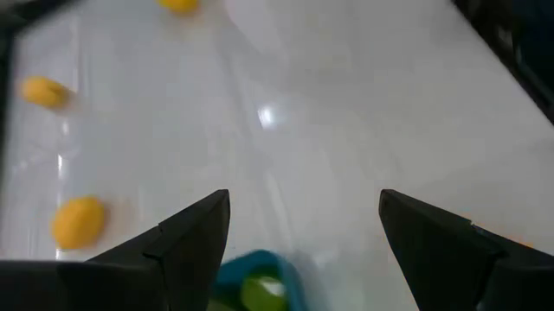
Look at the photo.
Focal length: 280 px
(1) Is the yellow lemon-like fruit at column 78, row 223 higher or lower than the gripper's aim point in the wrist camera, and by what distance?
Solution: Down: 13.9 centimeters
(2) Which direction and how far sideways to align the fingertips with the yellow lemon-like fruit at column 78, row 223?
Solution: Left: 26.2 centimeters
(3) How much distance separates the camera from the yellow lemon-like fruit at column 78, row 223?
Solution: 34.6 centimeters
